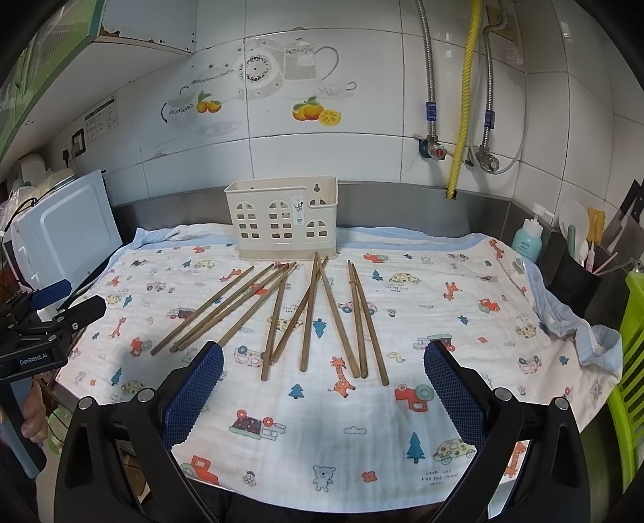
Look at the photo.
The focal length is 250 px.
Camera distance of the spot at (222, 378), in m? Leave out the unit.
0.260

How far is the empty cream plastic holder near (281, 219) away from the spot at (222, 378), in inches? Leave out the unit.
10.7

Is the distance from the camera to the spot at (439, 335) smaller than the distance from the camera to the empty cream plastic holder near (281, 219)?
Yep.

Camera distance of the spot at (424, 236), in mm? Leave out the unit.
534

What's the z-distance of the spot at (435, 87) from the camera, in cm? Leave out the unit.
36.9

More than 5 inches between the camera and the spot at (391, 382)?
Yep.

